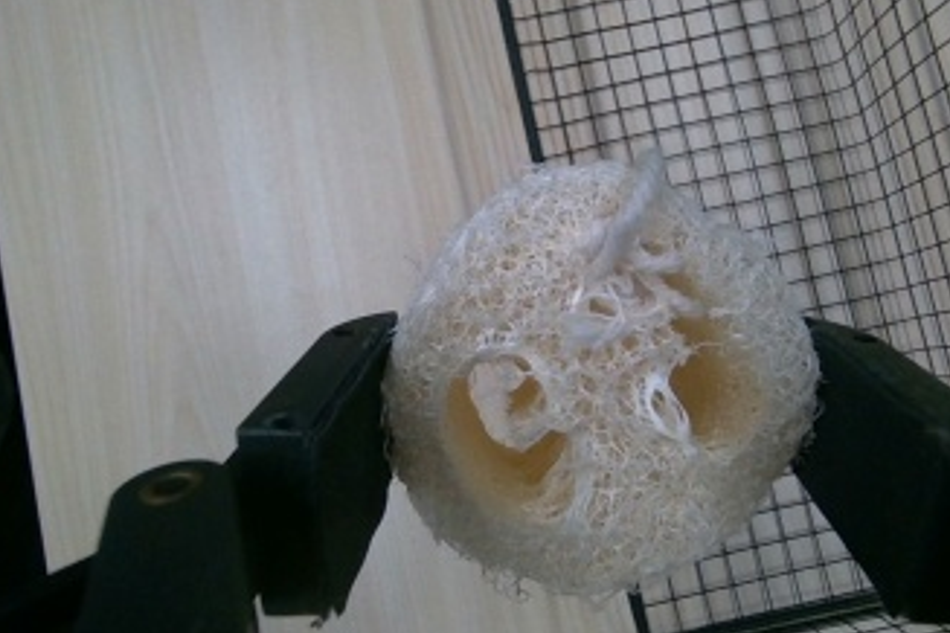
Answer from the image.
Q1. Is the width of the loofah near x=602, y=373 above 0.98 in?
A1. Yep.

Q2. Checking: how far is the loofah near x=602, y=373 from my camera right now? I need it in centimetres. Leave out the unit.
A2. 7.3

